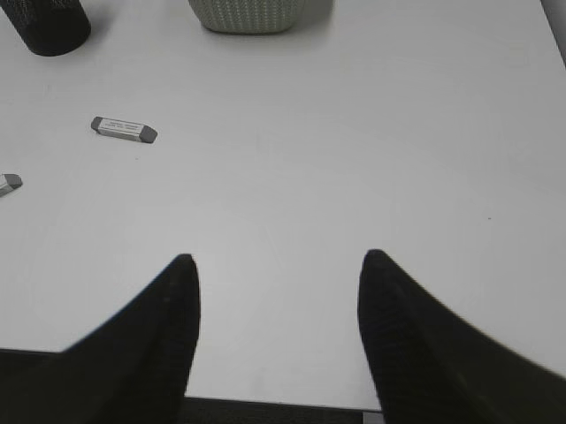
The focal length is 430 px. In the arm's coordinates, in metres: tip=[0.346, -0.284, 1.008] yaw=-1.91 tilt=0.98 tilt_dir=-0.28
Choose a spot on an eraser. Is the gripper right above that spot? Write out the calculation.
Eraser: at (107, 127)
Where the gripper would land: (302, 396)
Gap right in the image ~ -0.188 m
Gap up in the image ~ 0.252 m
Image right, in the arm's axes = (cos(yaw), sin(yaw)) = (cos(-1.91), sin(-1.91)) = (-0.333, -0.943)
Image up, in the arm's axes = (-sin(yaw), cos(yaw)) = (0.943, -0.333)
Move = gap right * image right + gap up * image up = -0.188 * (-0.333, -0.943) + 0.252 * (0.943, -0.333) = (0.300, 0.093) m
New position = tip + move = (0.346, -0.284) + (0.300, 0.093) = (0.646, -0.191) m
Length of the move = sqrt(0.300**2 + 0.093**2) = 0.314 m
Lined up (within 0.02 m)? 0.314 >= 0.02, so no
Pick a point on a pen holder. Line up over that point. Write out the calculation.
Pen holder: at (234, 17)
Where the gripper would land: (302, 396)
Gap right in the image ~ -0.060 m
Gap up in the image ~ 0.389 m
Image right, in the arm's axes = (cos(yaw), sin(yaw)) = (cos(-1.91), sin(-1.91)) = (-0.333, -0.943)
Image up, in the arm's axes = (-sin(yaw), cos(yaw)) = (0.943, -0.333)
Move = gap right * image right + gap up * image up = -0.060 * (-0.333, -0.943) + 0.389 * (0.943, -0.333) = (0.387, -0.073) m
New position = tip + move = (0.346, -0.284) + (0.387, -0.073) = (0.733, -0.357) m
Length of the move = sqrt(0.387**2 + (-0.073)**2) = 0.394 m
Lined up already (within 0.02 m)? 0.394 >= 0.02, so no
